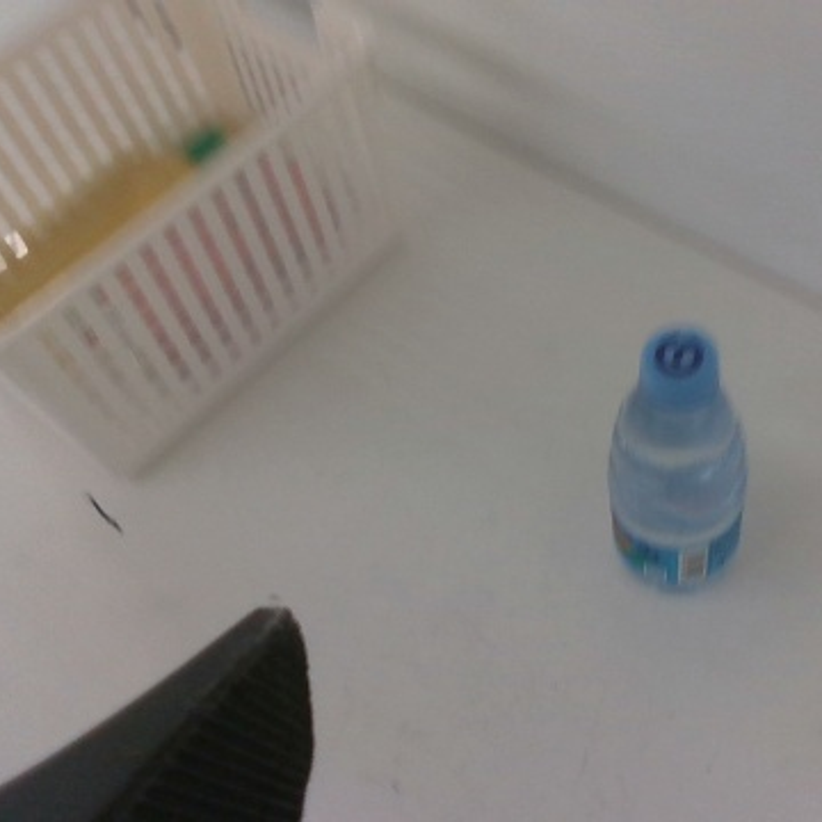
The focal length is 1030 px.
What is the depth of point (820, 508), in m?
0.546
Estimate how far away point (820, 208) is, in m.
0.572
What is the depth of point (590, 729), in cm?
49.3
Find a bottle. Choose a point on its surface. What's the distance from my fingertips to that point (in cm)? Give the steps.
Where the fingertips would meet: pixel (623, 685), depth ≈ 11.9 cm
Bottle: pixel (674, 471), depth ≈ 42.2 cm
Ahead = object depth - fingertip depth = 42.2 - 11.9 = 30.3 cm
Right of the fingertips ≈ 3.8 cm
Down from the fingertips ≈ -0.6 cm
Total distance = √(ahead² + right² + down²) = √(30.3² + 3.8² + (-0.6)²) = 30.5 cm
